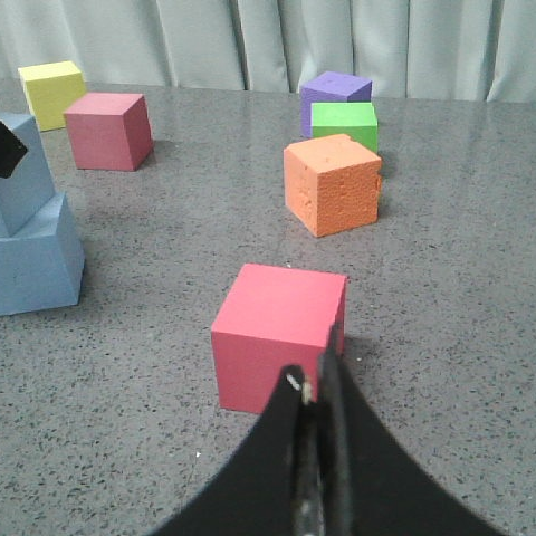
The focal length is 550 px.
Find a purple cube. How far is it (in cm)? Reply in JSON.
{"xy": [332, 86], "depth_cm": 59.9}
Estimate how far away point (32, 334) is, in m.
0.37
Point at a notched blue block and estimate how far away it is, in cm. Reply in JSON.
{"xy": [26, 273], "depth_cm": 36.8}
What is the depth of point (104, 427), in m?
0.30
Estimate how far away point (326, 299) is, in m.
0.30
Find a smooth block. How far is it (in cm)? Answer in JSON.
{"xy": [108, 123], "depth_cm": 53.8}
